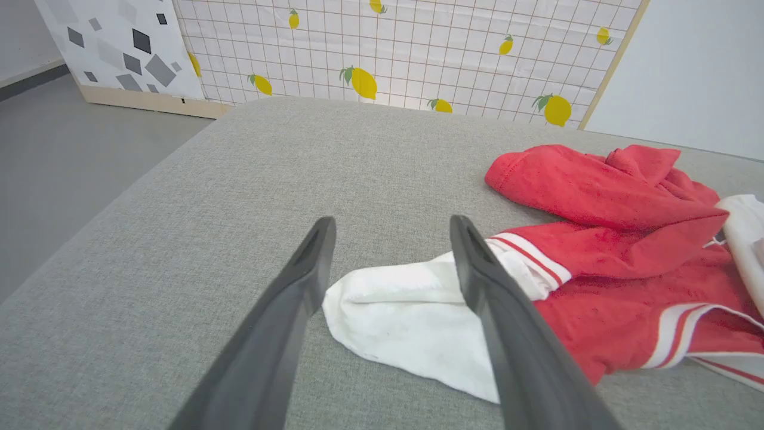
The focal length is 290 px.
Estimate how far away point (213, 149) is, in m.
0.32
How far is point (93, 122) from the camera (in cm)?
101.5
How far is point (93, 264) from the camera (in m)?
0.20
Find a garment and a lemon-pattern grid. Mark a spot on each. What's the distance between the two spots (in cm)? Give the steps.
Garment: pixel (627, 275), depth ~ 17.3 cm
Lemon-pattern grid: pixel (494, 58), depth ~ 78.9 cm
Difference in the image plane ~ 46.7 cm
Depth difference = 78.9 - 17.3 = 61.6 cm
Straight-line distance = sqrt(difference in the image plane**2 + depth difference**2) = sqrt(46.7**2 + 61.6**2) = 77.3 cm
